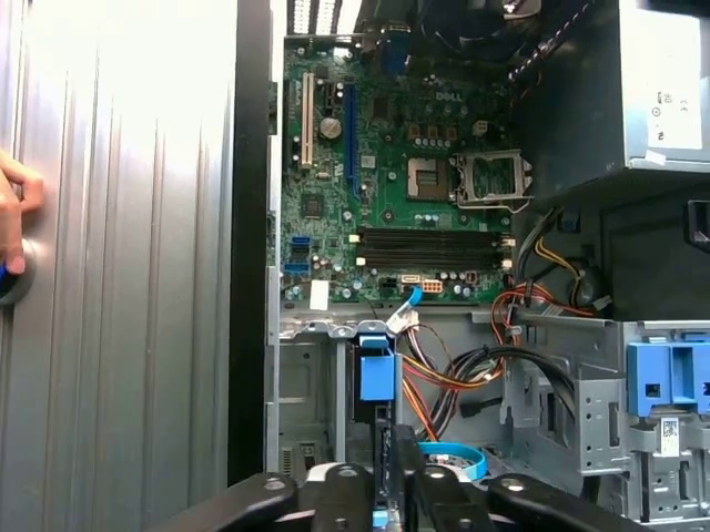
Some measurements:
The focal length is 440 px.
the printed sticker at 668,111 camera distance: 30.4 cm
real distance the green board at 377,166 to the printed sticker at 668,111: 22.8 cm
measured depth of the point at 39,128: 38.7 cm
camera range gap the green board at 377,166 over the power-supply box at 655,50: 11.0 cm
depth reading for the point at 646,318: 39.6 cm
